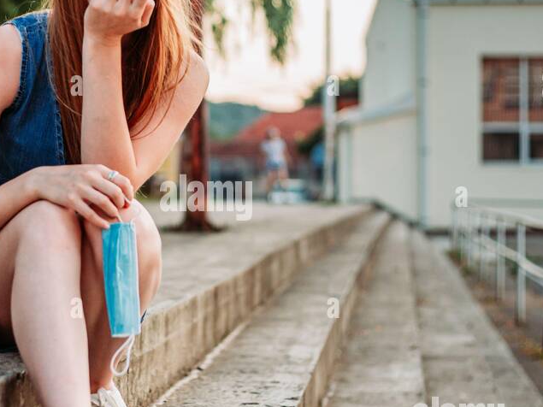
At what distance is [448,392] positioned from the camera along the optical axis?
491 centimetres

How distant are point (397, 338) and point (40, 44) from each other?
12.4 ft

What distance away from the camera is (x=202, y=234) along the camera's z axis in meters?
8.02

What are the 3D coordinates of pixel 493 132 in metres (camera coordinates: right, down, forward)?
(4.07, -1.30, 17.27)

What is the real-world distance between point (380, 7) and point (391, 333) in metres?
20.0

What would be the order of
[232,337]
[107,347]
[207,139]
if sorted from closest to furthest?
[107,347] → [232,337] → [207,139]

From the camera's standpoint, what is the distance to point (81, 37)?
2.19 meters

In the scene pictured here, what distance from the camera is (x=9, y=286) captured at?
1.99 meters

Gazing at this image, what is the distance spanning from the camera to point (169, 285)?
382cm

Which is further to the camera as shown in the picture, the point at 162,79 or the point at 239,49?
the point at 239,49

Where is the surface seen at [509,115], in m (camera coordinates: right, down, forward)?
(4.34, -1.60, 17.25)

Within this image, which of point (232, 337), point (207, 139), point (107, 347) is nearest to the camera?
point (107, 347)

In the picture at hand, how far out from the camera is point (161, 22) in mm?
2253

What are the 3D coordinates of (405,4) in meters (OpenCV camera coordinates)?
(3.00, -4.47, 21.12)

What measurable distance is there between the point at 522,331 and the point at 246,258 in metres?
2.94

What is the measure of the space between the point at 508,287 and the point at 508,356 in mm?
3270

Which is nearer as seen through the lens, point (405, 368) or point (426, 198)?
point (405, 368)

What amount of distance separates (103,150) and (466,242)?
10.8 metres

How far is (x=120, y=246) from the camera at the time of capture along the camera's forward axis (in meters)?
1.91

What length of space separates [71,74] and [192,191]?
20.4ft

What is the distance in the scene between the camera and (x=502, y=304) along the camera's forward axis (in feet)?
28.3

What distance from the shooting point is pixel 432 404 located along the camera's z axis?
4495mm

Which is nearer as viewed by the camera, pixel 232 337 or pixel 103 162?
pixel 103 162
